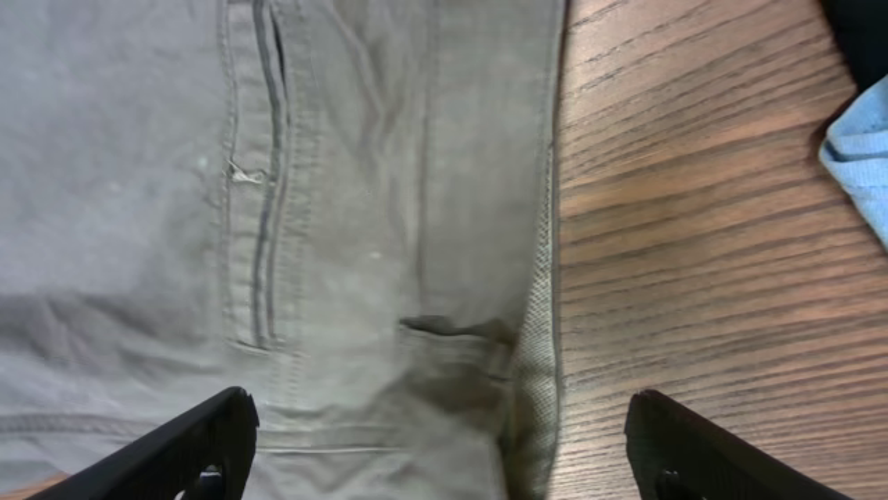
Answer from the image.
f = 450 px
Quick check: is the light-blue cloth @ column 855, row 145 more than 0.072 m away from the fingertips on the gripper, as the crow flies? Write 1 for yes and 0 for no.
Answer: 1
On screen, relative to the light-blue cloth @ column 855, row 145, is the black garment @ column 867, row 36 up or down?
Answer: up
On which side of the black garment @ column 867, row 36 do the gripper's jaws appear in the photo, left or right?
Answer: left
